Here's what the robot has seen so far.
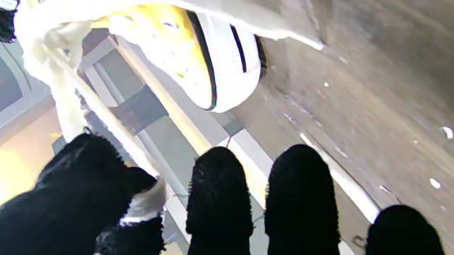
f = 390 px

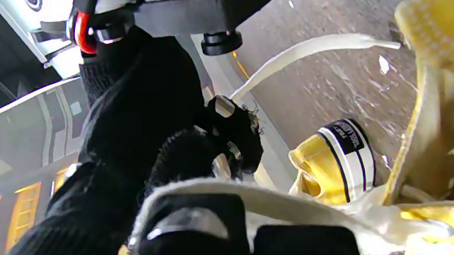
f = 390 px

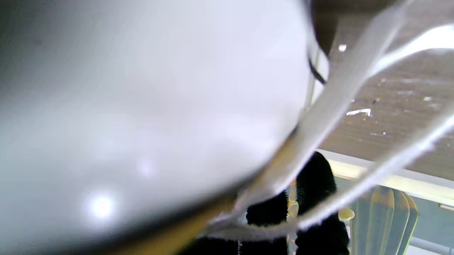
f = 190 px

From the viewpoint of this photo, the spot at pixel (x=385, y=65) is 0.121 metres away.
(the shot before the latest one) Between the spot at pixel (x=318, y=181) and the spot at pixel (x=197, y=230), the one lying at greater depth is the spot at pixel (x=318, y=181).
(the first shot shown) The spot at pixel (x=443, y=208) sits 0.157 metres from the camera.
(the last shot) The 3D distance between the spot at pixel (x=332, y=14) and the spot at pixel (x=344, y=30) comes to 0.014 metres.
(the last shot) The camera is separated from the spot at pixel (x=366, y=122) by 0.224 metres.
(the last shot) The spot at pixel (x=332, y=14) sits 0.097 metres from the camera.
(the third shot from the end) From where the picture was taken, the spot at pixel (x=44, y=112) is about 0.802 metres away.
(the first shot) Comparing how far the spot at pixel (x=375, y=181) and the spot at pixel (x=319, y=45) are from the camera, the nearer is the spot at pixel (x=319, y=45).
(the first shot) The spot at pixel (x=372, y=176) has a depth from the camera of 0.213 metres.
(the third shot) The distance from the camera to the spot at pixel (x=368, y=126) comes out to 0.232 metres.
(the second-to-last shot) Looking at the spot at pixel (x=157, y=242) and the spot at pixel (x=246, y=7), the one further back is the spot at pixel (x=246, y=7).
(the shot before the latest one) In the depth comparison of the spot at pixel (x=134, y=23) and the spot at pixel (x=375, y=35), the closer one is the spot at pixel (x=134, y=23).
